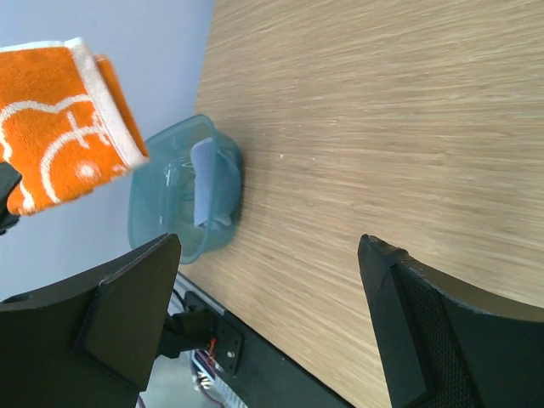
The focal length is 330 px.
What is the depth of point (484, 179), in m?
0.292
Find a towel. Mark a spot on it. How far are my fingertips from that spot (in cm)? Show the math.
Where the fingertips would meet: pixel (266, 244), depth ≈ 14.9 cm
Towel: pixel (70, 138), depth ≈ 27.0 cm
Forward = object depth - fingertip depth = 27.0 - 14.9 = 12.1 cm
Right of the fingertips ≈ -16.3 cm
Down from the fingertips ≈ -7.2 cm
Total distance = sqrt(forward^2 + right^2 + down^2) = sqrt(12.1^2 + (-16.3)^2 + (-7.2)^2) = 21.5 cm
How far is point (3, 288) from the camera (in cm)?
63.7
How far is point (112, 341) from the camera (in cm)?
9.0
